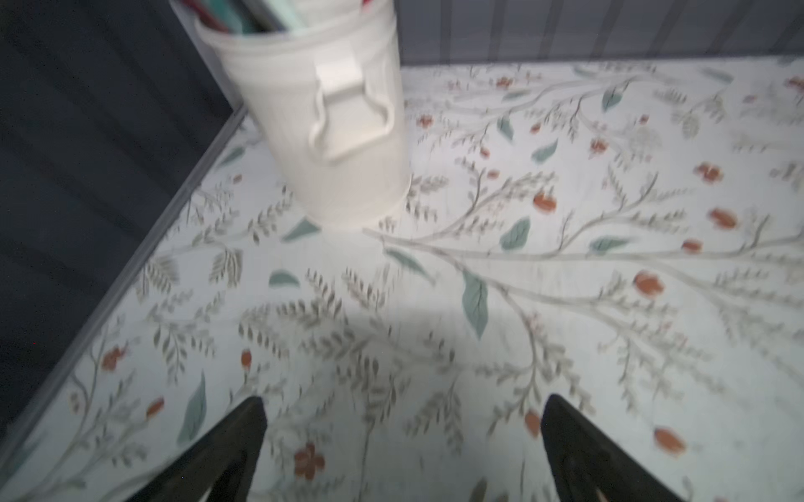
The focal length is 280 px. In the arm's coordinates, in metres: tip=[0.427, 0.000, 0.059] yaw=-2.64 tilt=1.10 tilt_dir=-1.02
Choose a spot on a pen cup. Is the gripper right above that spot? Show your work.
Pen cup: pixel (321, 118)
Where the gripper would land: (412, 427)
Error right in the picture ≈ -0.032 m
Error up in the picture ≈ 0.105 m
Picture right, in the arm's axes = (cos(yaw), sin(yaw)) = (cos(-2.64), sin(-2.64)) = (-0.877, -0.481)
Picture up, in the arm's axes = (-sin(yaw), cos(yaw)) = (0.481, -0.877)
Move = error right × picture right + error up × picture up = -0.032 × (-0.877, -0.481) + 0.105 × (0.481, -0.877) = (0.079, -0.077) m
Target = tip + move = (0.427, 0.000) + (0.079, -0.077) = (0.506, -0.077) m
Distance to move = √(0.079² + (-0.077)²) = 0.110 m
Lined up (within 0.02 m)? 0.110 ≥ 0.02, so no
